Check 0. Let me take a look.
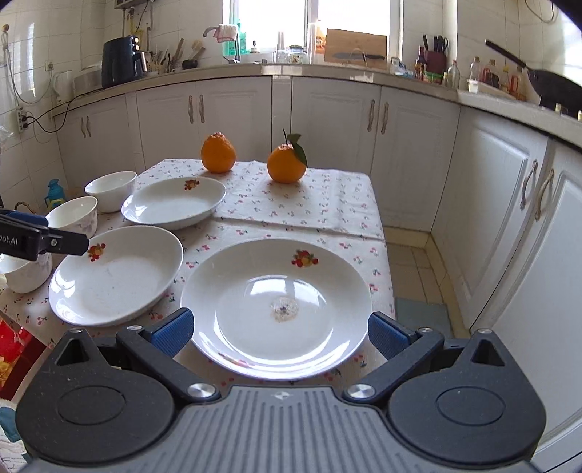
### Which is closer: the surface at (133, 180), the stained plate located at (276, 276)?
stained plate located at (276, 276)

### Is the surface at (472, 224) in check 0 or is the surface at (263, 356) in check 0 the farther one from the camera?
surface at (472, 224) in check 0

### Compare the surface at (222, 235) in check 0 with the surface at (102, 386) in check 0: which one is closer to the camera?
surface at (102, 386) in check 0

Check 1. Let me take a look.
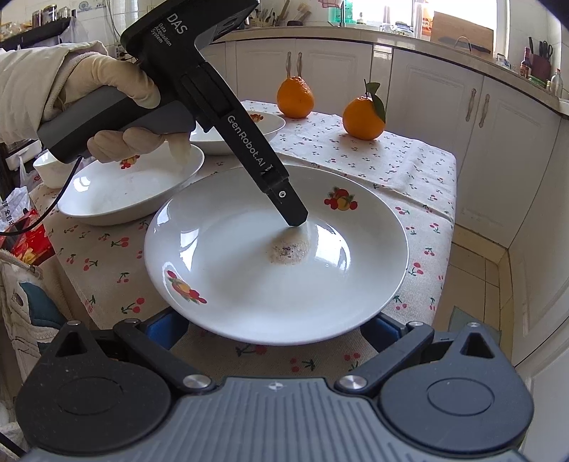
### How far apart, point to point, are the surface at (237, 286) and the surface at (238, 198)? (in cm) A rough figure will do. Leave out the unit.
8

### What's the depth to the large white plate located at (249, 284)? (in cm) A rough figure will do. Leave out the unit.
15

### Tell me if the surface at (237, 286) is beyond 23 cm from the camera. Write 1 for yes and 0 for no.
0

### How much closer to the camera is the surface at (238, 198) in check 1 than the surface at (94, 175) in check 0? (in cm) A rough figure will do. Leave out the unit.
126

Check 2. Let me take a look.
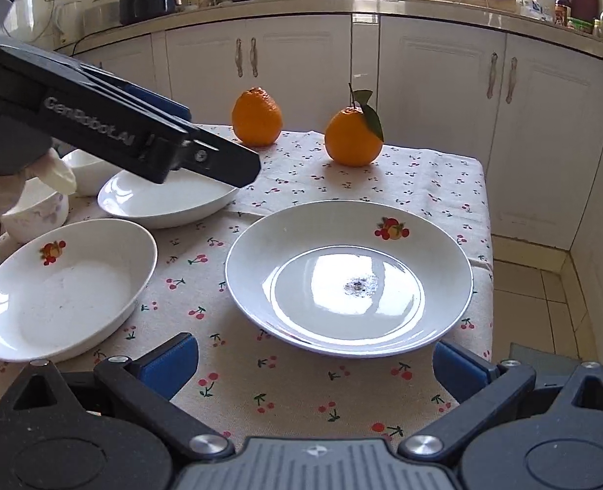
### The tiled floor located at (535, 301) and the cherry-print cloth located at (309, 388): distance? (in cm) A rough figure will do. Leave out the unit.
109

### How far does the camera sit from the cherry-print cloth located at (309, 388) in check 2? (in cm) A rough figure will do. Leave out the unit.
21

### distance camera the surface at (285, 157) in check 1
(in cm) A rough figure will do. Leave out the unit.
35

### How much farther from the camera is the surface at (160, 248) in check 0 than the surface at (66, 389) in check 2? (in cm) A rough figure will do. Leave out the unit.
26

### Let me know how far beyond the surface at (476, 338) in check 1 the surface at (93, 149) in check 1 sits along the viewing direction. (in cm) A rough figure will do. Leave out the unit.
8

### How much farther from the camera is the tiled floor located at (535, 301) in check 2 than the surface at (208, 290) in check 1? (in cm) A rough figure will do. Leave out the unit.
86

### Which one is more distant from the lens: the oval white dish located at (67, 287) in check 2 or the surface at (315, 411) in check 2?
oval white dish located at (67, 287) in check 2

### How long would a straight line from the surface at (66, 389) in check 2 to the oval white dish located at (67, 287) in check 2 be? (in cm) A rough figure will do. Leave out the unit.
26

